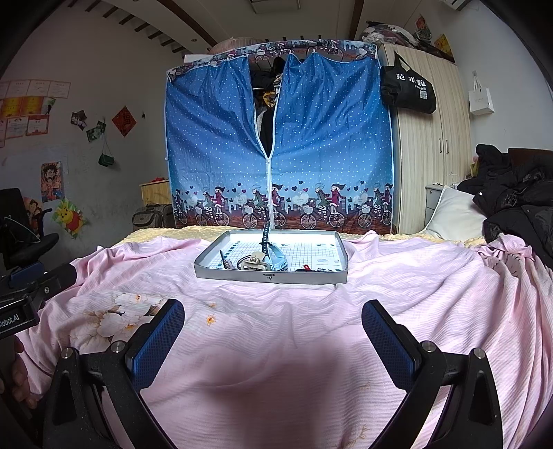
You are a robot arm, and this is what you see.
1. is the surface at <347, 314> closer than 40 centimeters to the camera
yes
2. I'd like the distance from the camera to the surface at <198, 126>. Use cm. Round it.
about 122 centimeters
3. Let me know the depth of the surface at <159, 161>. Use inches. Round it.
about 97 inches
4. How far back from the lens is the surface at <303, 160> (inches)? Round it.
about 46 inches
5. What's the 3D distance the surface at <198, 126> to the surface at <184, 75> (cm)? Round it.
about 48 centimeters
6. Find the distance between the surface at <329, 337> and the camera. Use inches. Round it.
about 10 inches
